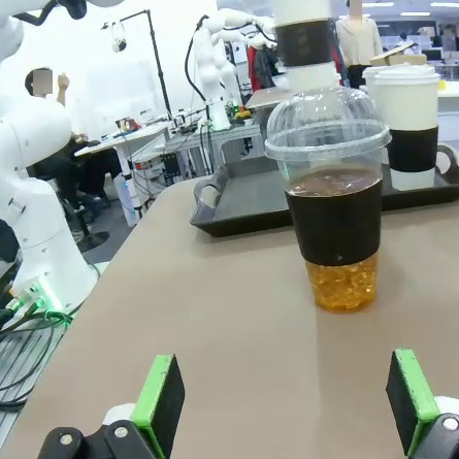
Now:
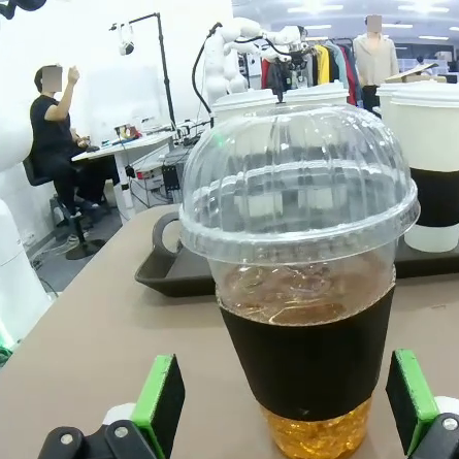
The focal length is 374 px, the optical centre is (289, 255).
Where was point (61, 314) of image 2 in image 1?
[125, 260]
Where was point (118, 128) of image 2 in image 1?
[118, 121]
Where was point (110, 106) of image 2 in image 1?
[109, 101]
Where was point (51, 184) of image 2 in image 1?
[53, 180]
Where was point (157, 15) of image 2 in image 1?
[147, 12]
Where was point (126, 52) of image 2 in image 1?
[119, 48]
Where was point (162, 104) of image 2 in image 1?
[157, 96]
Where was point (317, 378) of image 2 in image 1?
[344, 231]
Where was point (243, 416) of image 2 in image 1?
[291, 295]
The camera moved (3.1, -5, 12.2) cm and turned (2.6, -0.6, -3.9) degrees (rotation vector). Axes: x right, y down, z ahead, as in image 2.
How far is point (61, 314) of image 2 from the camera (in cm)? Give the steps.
Same point in image 1: (125, 260)
Lens distortion: too large to triangulate
Depth by eye: about 35.1 cm
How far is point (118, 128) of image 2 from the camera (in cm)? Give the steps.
Same point in image 1: (118, 121)
Lens distortion: too large to triangulate
Depth by eye: about 189.3 cm
